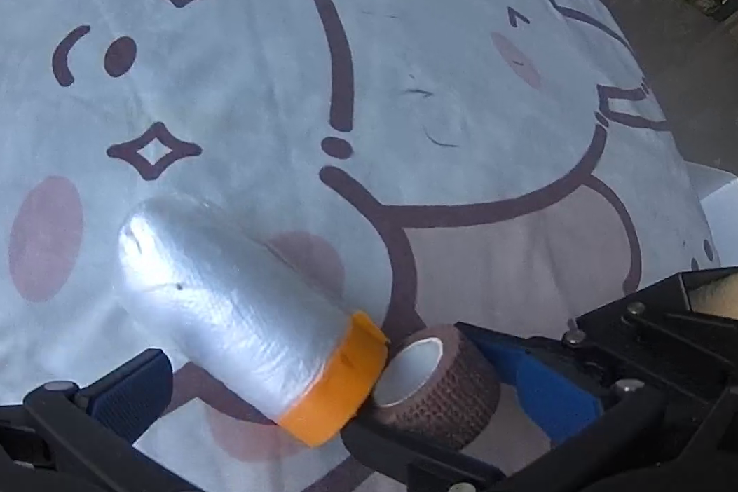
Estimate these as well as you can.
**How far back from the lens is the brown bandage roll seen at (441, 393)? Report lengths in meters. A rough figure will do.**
0.15 m

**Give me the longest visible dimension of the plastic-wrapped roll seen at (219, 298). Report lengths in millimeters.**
90 mm

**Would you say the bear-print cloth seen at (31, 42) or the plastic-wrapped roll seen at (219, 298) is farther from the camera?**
The bear-print cloth

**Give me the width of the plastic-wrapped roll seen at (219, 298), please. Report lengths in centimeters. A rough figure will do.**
4 cm

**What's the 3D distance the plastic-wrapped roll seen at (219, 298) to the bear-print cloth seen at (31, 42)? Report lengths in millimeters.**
160 mm

